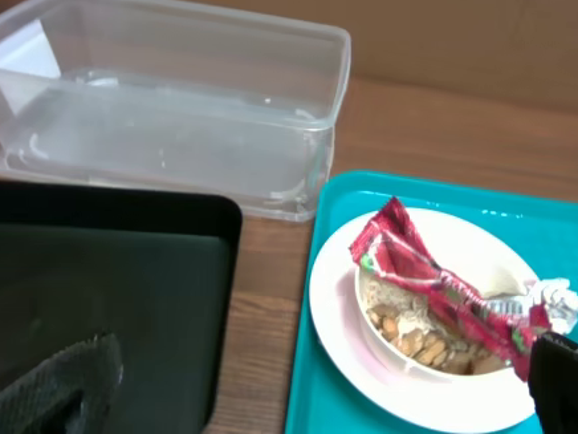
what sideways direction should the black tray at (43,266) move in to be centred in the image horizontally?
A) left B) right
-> B)
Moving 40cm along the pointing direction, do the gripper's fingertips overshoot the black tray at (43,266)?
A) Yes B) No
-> A)
